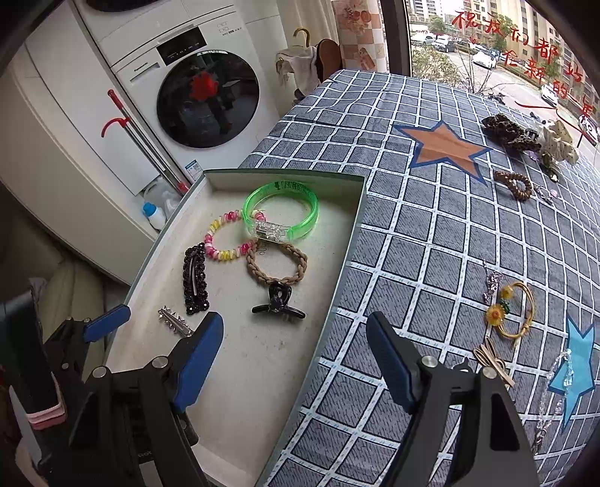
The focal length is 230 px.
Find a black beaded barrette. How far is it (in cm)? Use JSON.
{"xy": [194, 278], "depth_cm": 22.3}
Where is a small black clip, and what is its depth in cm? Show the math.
Pixel: (280, 293)
Opposite edges: (278, 312), (282, 283)
Apparent size = sqrt((282 - 278)^2 + (312 - 283)^2) = 29 px
Physical size ≈ 2.4 cm
Distance from the camera = focal length * physical size / apparent size = 230 * 2.4 / 29 = 19.0 cm
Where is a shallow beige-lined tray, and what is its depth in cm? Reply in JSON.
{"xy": [240, 411], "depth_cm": 15.6}
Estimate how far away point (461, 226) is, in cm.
18.6
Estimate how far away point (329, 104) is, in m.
0.365
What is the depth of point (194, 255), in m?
0.239
